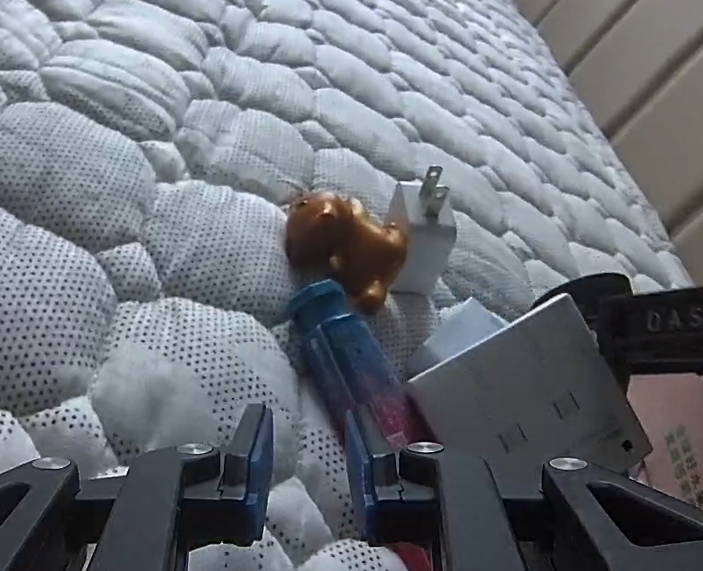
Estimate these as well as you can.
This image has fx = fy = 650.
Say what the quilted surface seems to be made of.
Padded, stitched fabric
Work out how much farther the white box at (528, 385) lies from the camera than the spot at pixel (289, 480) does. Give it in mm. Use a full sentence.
Along the optical axis, the white box at (528, 385) is offset behind the spot at pixel (289, 480) by 38 mm.
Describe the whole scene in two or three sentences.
Several small objects lie on a pale quilted surface covered in dark dots, including a shiny figurine, a plug charger, a two-tone faceted item and a boxy item. A dark gripper reaches in from the bottom edge. Panels can be seen in the upper right corner.
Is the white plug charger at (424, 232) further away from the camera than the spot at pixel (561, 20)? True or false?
False
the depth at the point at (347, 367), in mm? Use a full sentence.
The point at (347, 367) lies at roughly 219 mm from the camera.
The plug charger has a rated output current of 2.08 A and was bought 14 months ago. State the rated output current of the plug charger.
The plug charger's rated output current is 2.08 A.
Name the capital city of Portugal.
Lisbon
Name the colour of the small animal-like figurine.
The figurine is a shiny golden orange.
